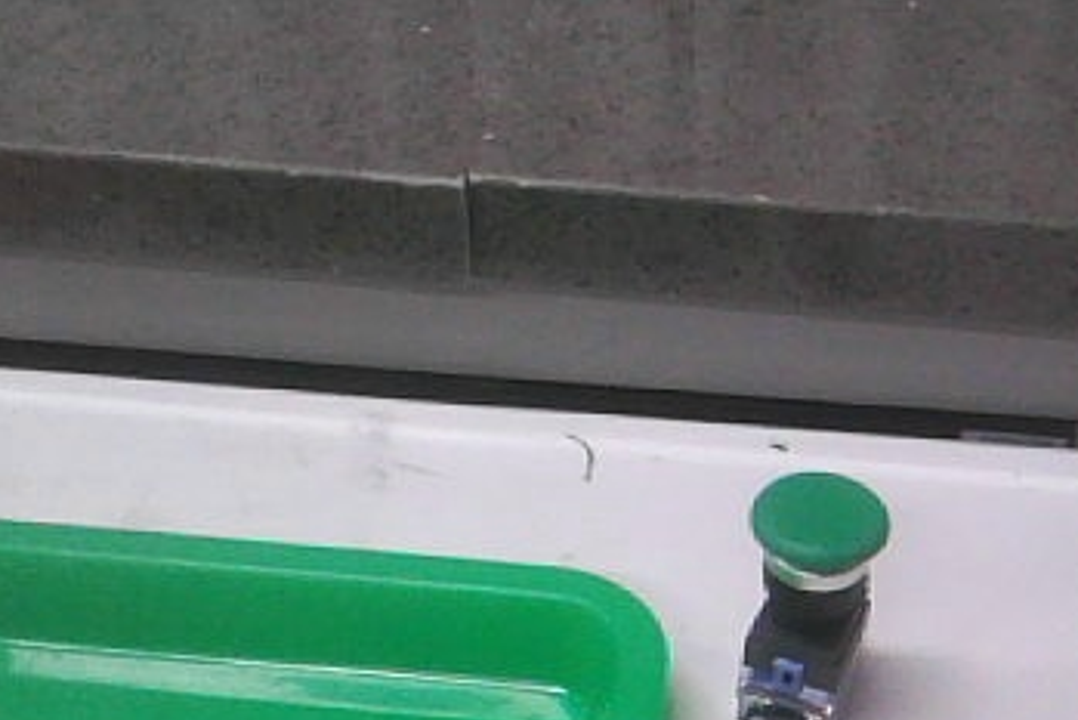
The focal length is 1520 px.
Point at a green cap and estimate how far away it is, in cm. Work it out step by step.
Position in the image: (820, 520)
Edge pixels: (752, 523), (888, 523)
Span in the image = 888 - 752 = 136 px
Physical span ≈ 3.7 cm
Depth = focal length * physical span / span in the image = 1520 * 3.7 / 136 = 41.4 cm
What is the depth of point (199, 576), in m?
0.449
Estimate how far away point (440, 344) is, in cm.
56.3
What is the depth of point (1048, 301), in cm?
51.3
